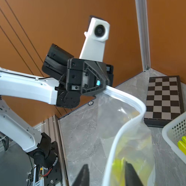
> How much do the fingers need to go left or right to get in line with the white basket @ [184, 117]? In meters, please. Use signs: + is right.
0.26
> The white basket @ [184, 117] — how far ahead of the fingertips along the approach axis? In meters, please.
0.30
